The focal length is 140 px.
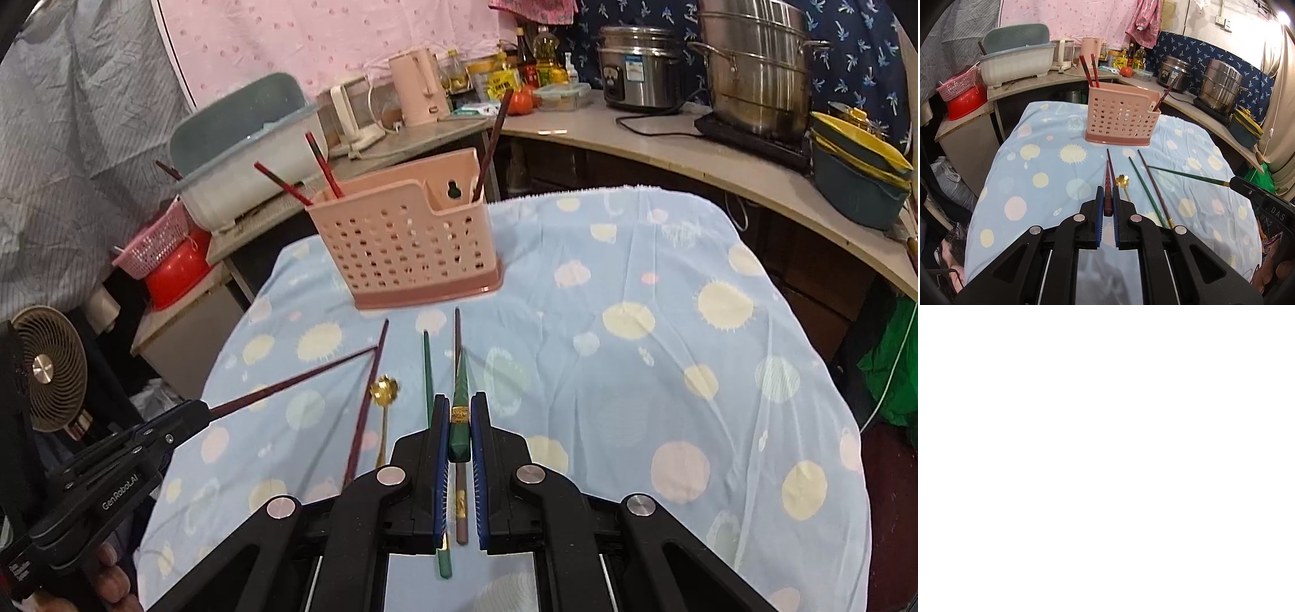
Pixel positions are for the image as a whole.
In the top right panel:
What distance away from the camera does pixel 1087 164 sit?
1.043 ft

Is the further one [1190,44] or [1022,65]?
[1190,44]

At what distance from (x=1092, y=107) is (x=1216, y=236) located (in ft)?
1.354

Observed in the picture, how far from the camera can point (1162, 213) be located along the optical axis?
0.250 m

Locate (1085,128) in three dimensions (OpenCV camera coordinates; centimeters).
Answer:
(-6.7, -7.2, 42.6)

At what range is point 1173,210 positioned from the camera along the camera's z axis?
258 millimetres

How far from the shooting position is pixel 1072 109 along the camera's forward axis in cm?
48.2

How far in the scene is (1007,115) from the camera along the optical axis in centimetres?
55.7

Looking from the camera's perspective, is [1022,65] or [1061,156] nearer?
[1061,156]

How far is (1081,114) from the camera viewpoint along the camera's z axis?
0.461 meters

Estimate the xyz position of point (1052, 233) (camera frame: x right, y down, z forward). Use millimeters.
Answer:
(-31, 45, 66)

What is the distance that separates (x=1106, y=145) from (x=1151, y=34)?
4.305ft

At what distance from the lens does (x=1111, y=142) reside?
1.261 ft

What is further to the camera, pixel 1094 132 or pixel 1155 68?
pixel 1155 68

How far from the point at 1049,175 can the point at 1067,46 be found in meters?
0.848

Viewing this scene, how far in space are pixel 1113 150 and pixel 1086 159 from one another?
77 mm

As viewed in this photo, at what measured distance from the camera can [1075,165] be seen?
0.309 m
